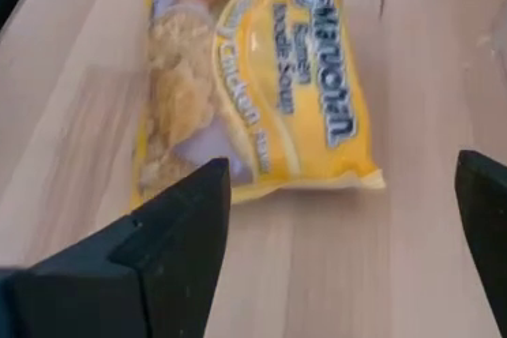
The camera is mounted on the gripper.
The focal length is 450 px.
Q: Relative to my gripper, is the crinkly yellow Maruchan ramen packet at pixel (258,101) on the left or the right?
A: left
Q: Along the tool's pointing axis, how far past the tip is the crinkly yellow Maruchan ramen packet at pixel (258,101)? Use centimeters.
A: 9.3
